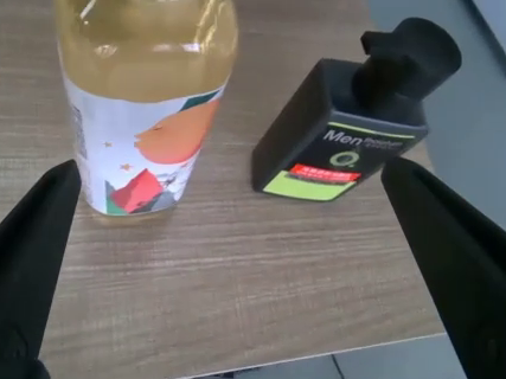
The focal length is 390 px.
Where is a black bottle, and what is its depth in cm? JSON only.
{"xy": [341, 127], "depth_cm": 19.7}
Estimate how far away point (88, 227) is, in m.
0.24
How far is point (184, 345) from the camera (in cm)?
22.7
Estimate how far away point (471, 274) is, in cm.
8.0
